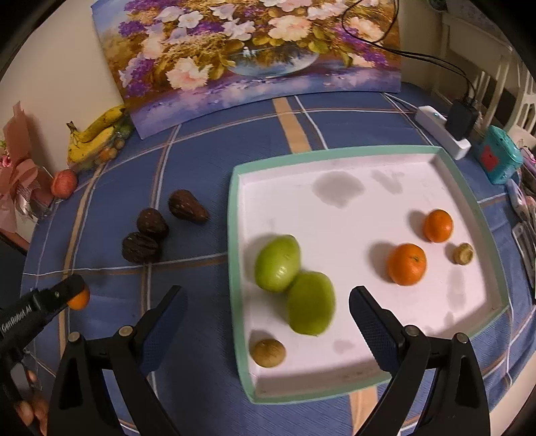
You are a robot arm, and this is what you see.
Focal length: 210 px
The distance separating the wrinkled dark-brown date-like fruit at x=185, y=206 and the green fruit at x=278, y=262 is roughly thirteen centimetres.
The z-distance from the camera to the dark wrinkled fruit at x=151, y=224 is twenty-two centimetres.
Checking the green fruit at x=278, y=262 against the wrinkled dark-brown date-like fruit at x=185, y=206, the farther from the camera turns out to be the wrinkled dark-brown date-like fruit.
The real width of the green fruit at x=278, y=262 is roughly three centimetres.
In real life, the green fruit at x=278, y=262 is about five centimetres long.
